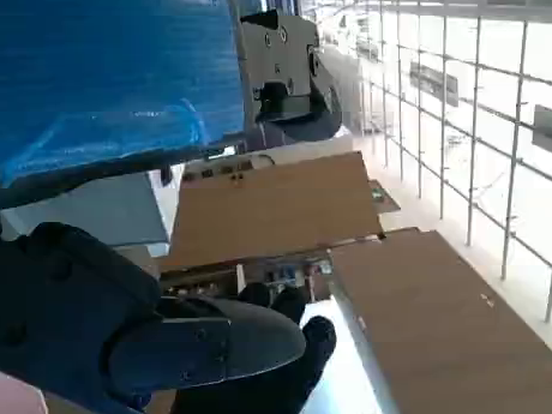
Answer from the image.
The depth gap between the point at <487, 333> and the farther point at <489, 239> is 105 cm.
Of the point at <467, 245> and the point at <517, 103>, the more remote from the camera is the point at <467, 245>.
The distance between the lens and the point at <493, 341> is 230 cm.
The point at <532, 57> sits 270 cm from the camera.
